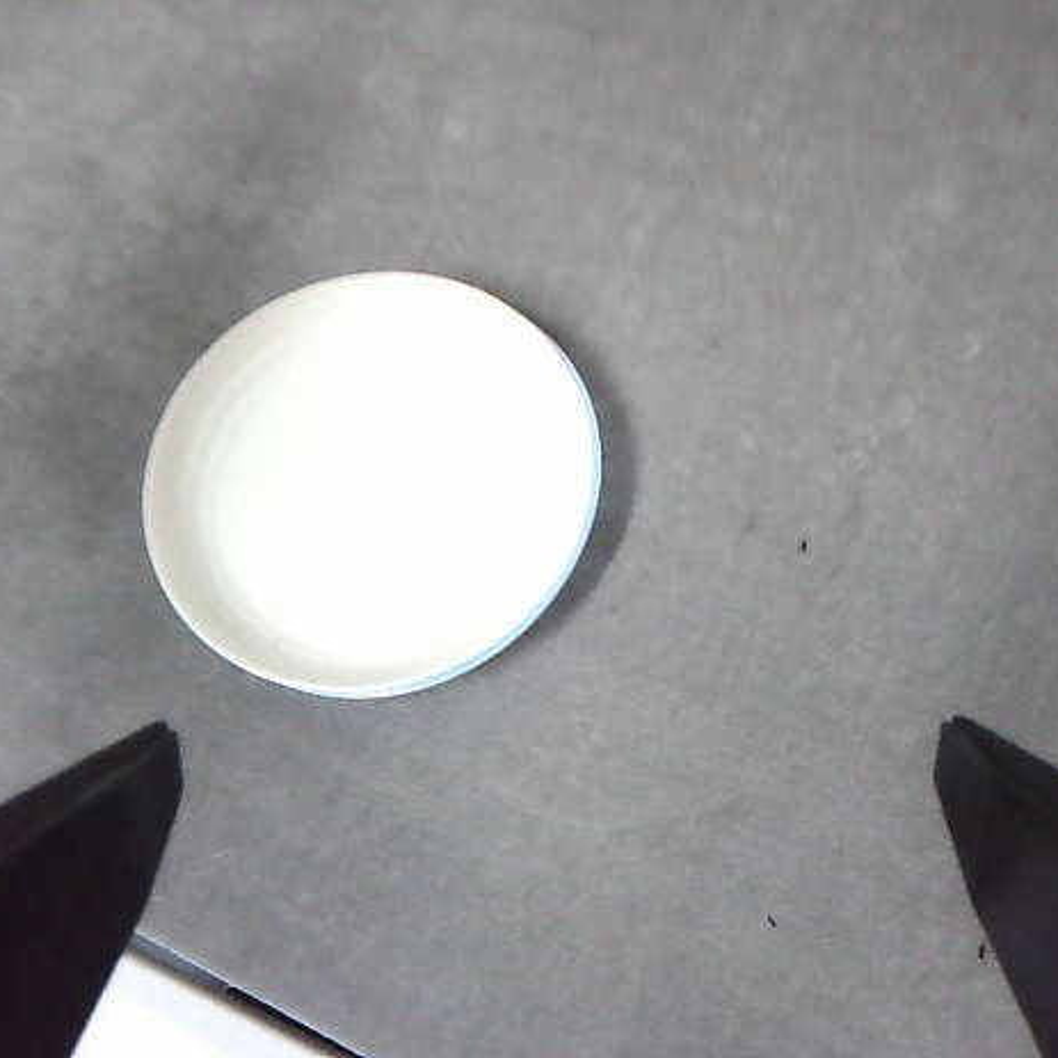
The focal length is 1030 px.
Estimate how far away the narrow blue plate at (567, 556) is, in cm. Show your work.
Actual span ≈ 21.0 cm
Edges: (142, 485), (599, 485)
Span in pixels = 599 − 142 = 457 px
Depth = focal length × actual span / span in pixels = 1030 × 21.0 / 457 = 47.3 cm
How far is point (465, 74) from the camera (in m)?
0.575
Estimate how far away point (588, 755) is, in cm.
42.4
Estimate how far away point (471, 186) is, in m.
0.547
